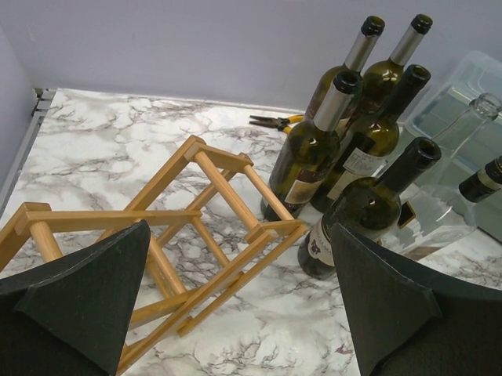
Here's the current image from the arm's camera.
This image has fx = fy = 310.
(1) With fingertips that can travel 15 cm in a straight line, would the gripper fail to reach the wine bottle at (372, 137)? Reply YES or NO.
Solution: YES
(2) Say left or right: where is the black cap at (373, 27) relative to the gripper in the picture?
Solution: right
(3) The wine bottle remains still. In the picture, must the black cap at (373, 27) travel down or up to get to it?
Solution: down
